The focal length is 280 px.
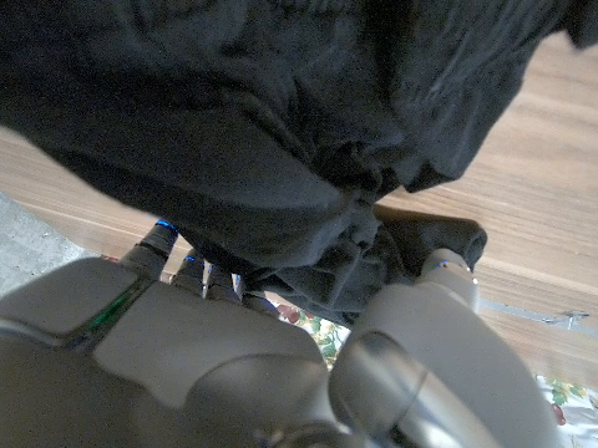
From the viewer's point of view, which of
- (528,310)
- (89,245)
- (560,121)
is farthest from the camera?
(89,245)

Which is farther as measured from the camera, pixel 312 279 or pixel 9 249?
pixel 9 249

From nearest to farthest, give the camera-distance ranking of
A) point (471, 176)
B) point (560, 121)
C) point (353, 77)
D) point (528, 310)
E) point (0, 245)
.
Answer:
1. point (353, 77)
2. point (560, 121)
3. point (471, 176)
4. point (528, 310)
5. point (0, 245)

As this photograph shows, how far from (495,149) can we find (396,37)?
90mm

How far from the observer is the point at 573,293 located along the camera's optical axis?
0.244 meters

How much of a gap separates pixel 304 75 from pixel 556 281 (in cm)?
25.7

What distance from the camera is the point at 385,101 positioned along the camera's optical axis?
0.099m

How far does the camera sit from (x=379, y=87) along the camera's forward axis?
97 millimetres

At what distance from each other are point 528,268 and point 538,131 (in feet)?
0.449

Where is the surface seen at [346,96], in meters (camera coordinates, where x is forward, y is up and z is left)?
(0.099, 0.041, -0.016)

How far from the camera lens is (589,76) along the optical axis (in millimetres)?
106

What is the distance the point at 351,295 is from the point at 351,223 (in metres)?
0.042

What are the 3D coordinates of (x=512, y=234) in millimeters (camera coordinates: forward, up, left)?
(192, -6, -135)

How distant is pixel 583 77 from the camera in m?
0.107

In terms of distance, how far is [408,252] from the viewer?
173 millimetres

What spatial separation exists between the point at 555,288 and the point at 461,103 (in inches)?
9.03

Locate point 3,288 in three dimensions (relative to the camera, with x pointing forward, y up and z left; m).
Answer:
(0.346, -0.083, 0.416)

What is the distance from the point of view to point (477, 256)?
19.5cm

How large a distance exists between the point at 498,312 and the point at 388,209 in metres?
0.221

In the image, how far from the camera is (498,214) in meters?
0.177

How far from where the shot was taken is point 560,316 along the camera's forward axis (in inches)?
11.46

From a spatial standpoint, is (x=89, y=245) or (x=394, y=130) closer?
(x=394, y=130)

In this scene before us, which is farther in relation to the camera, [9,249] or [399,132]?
[9,249]
